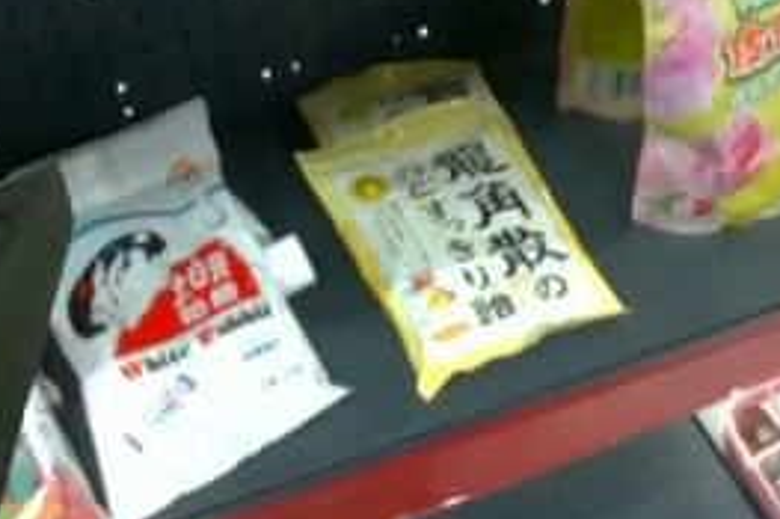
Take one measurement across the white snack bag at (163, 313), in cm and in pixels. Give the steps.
True size ≈ 12.6 cm
Endpoints: (66, 355), (278, 264)
Size in the image = √((278 − 66)² + (355 − 264)²) = 231 px
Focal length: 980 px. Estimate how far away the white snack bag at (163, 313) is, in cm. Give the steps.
Depth = focal length × true size / size in the image = 980 × 12.6 / 231 = 53.5 cm
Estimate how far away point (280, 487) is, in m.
0.507
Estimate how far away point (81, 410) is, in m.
0.518
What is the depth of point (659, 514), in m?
0.887
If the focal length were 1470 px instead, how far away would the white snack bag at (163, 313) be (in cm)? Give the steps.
Depth = focal length × true size / size in the image = 1470 × 12.6 / 231 = 80.2 cm
